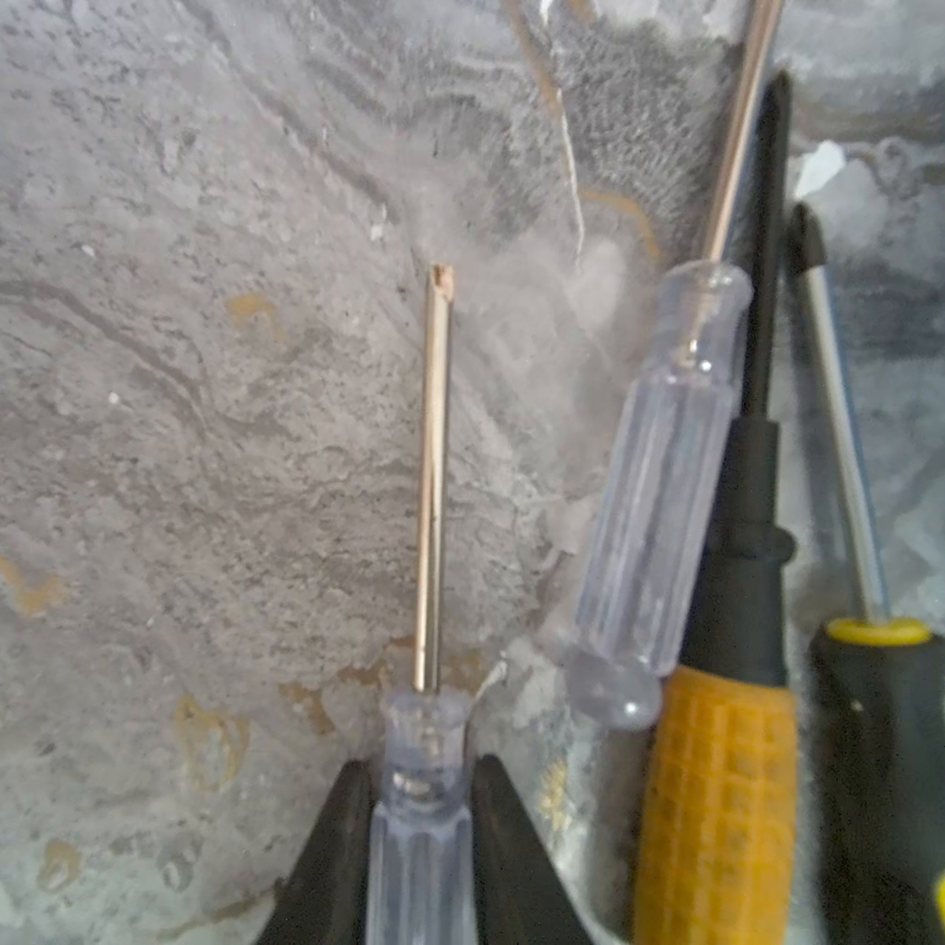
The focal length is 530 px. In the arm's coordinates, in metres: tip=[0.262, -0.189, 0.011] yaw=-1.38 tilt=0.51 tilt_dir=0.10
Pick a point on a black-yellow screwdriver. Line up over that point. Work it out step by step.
Black-yellow screwdriver: pixel (916, 841)
Going straight down, the gripper lands at: (416, 794)
Error right in the image: about 0.081 m
Error up in the image: about -0.003 m
Image right, in the arm's axes = (cos(yaw), sin(yaw)) = (cos(-1.38), sin(-1.38)) = (0.190, -0.982)
Image up, in the arm's axes = (-sin(yaw), cos(yaw)) = (0.982, 0.190)
Move = error right * image right + error up * image up = 0.081 * (0.190, -0.982) + (-0.003) * (0.982, 0.190) = (0.012, -0.080) m
New position = tip + move = (0.262, -0.189) + (0.012, -0.080) = (0.274, -0.269) m
Length of the move = sqrt(0.012^2 + (-0.080)^2) = 0.081 m
Lined up already (within 0.02 m)? 0.081 >= 0.02, so no
